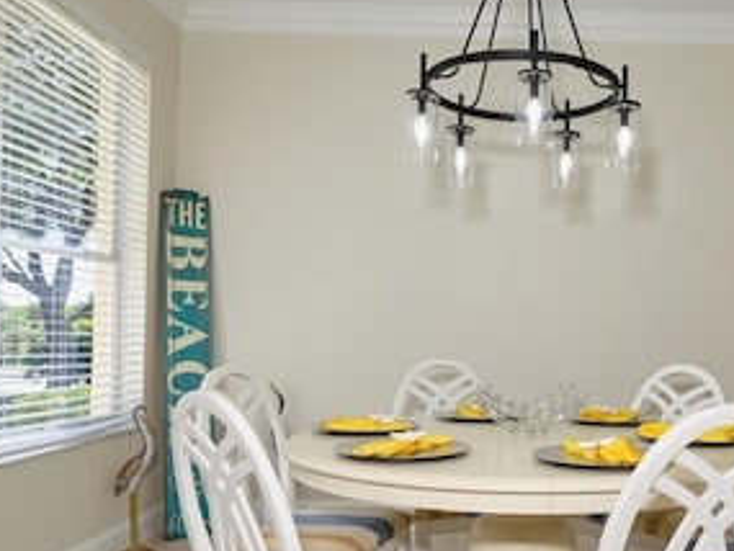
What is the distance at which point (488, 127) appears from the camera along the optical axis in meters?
3.83

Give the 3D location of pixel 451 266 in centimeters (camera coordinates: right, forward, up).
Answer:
(47, 383, 4)

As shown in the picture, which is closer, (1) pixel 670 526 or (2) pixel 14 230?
(1) pixel 670 526

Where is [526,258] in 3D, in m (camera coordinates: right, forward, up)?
(0.86, 3.75, 0.09)

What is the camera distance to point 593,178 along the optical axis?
146 inches

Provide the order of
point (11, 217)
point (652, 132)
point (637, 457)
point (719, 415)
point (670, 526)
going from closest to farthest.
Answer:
point (719, 415) → point (637, 457) → point (670, 526) → point (11, 217) → point (652, 132)

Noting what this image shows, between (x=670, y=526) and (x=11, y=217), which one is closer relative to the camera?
(x=670, y=526)

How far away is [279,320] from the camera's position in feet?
13.1

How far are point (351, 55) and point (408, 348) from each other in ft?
5.15

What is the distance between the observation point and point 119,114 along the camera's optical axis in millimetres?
3736

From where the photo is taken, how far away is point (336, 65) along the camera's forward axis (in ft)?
13.2

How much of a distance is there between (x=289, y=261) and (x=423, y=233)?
72cm

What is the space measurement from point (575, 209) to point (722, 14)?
4.17ft

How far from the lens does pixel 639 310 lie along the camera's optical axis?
362cm

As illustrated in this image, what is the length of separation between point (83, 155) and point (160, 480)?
161cm

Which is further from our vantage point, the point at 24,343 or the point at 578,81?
the point at 578,81

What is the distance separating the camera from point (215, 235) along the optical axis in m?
4.08

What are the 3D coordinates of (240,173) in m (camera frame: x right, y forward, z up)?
(-0.60, 4.09, 0.52)

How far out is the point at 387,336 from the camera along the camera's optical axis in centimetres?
387

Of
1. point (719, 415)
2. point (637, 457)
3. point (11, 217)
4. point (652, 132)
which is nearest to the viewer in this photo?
point (719, 415)

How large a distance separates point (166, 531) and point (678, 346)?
2759 mm

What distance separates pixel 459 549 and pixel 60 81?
2667 mm

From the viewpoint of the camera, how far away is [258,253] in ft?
13.2
